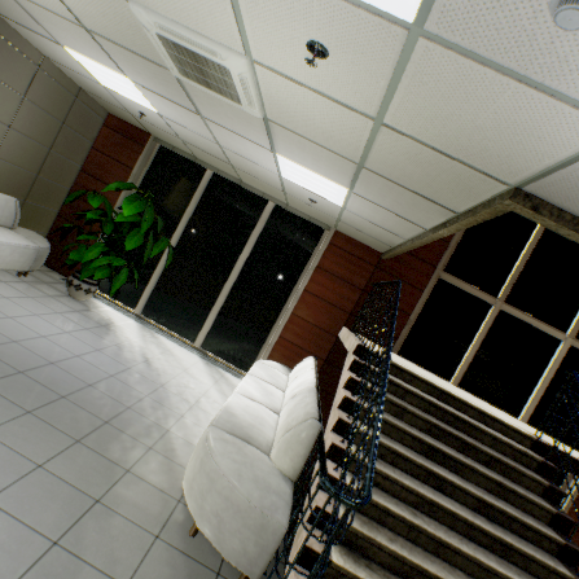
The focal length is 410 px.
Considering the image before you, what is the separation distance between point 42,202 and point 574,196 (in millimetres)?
8092

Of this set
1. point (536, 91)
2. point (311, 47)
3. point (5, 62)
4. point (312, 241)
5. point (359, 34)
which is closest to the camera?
point (536, 91)

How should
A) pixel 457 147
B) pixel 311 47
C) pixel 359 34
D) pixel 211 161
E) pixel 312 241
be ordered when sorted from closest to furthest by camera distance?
pixel 359 34
pixel 311 47
pixel 457 147
pixel 211 161
pixel 312 241

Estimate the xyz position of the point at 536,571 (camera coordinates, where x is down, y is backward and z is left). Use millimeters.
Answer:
(2605, -3930, -2271)

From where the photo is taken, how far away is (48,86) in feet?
20.9

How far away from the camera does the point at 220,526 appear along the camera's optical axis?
290cm

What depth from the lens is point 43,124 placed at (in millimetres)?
6651

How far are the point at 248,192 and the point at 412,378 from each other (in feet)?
15.5

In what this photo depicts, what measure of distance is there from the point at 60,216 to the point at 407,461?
7.64m

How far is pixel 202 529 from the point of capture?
2.98 m

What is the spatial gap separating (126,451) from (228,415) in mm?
971

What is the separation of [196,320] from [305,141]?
5.05 metres

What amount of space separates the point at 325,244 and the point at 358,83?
5.34 m

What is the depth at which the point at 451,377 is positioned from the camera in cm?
792

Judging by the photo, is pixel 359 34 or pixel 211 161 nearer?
pixel 359 34

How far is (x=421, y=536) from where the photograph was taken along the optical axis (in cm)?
369

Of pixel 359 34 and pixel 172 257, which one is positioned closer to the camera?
pixel 359 34

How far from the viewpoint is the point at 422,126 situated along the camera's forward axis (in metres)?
2.62

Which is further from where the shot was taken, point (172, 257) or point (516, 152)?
point (172, 257)

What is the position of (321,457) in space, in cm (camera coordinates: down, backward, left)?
(128, -316, -24)

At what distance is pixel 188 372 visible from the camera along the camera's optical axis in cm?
652

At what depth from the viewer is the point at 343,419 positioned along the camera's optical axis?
169 inches

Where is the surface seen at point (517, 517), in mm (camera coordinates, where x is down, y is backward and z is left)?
(2248, -4192, -2236)
